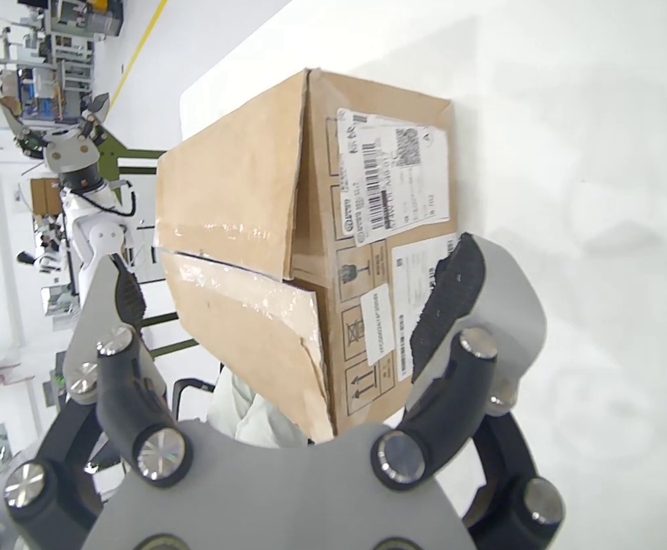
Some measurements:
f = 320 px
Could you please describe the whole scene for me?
A robot gripper with two dark-tipped fingers is reaching toward a brown cardboard box on a white surface. The view is turned sideways, and the background shows a workshop or lab with another robot arm, equipment and a yellow line on the floor. Someone's light-coloured clothing is partly visible behind the gripper.

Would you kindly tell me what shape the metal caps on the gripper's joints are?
The metal caps are round.

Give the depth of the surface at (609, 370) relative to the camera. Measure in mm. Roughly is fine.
237 mm

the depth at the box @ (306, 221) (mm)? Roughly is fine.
187 mm

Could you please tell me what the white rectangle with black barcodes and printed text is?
It is a shipping label.

